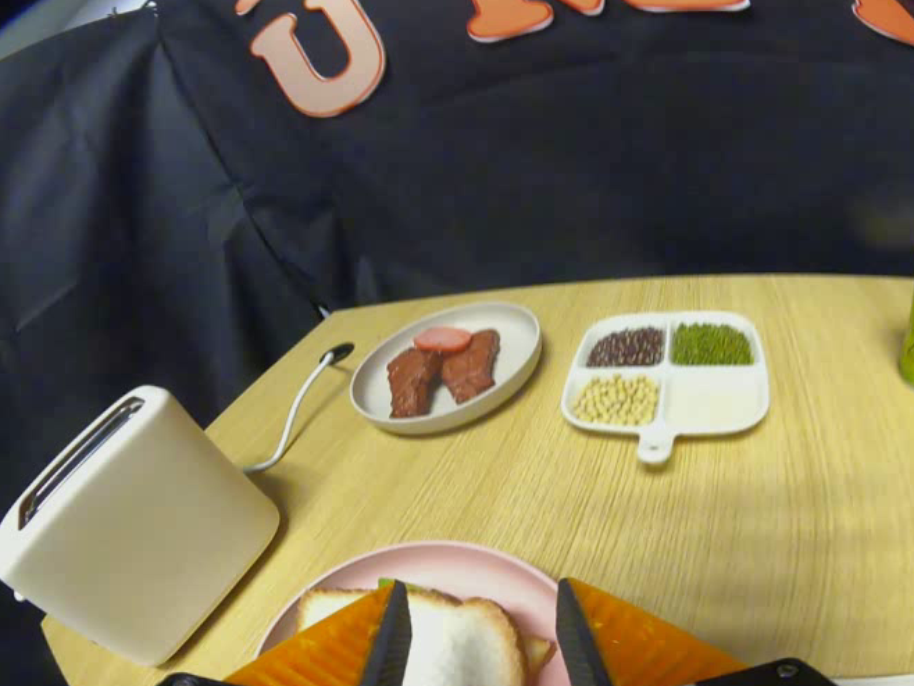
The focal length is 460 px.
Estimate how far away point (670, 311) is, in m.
0.428
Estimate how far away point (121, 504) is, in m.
0.217
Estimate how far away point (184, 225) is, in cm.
82.6
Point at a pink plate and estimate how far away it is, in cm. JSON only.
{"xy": [425, 567], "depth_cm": 25.2}
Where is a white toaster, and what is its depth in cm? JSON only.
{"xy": [135, 532], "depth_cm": 22.4}
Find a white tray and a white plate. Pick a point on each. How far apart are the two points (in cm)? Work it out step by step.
White tray: pixel (709, 393), depth ≈ 30.0 cm
White plate: pixel (499, 317), depth ≈ 50.2 cm
Gap in the image plane ≈ 17.6 cm
Depth gap = 50.2 - 30.0 = 20.2 cm
Total distance = sqrt(gap in the image plane^2 + depth gap^2) = sqrt(17.6^2 + 20.2^2) = 26.8 cm
